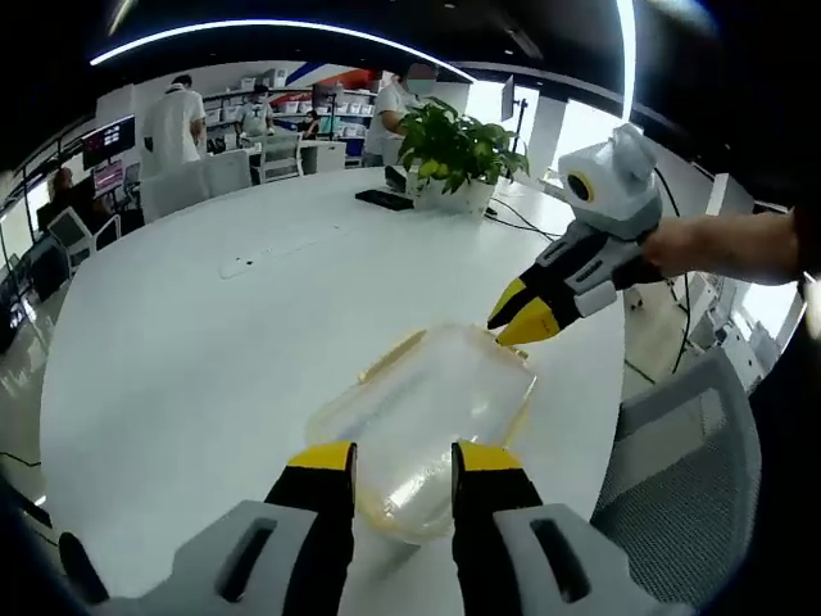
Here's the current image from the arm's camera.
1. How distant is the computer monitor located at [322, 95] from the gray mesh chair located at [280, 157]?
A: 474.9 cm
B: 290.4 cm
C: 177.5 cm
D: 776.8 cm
C: 177.5 cm
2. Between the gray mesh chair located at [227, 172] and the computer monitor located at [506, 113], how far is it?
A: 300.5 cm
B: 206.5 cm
B: 206.5 cm
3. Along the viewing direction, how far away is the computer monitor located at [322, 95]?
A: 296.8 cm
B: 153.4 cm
A: 296.8 cm
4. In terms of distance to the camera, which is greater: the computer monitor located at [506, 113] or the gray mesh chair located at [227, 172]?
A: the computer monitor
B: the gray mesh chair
A: the computer monitor
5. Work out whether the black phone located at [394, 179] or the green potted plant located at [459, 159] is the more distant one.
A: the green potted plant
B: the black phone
B: the black phone
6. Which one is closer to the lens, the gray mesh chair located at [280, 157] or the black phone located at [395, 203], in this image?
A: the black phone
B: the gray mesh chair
A: the black phone
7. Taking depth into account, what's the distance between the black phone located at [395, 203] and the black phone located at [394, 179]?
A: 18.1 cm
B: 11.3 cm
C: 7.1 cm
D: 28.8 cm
A: 18.1 cm
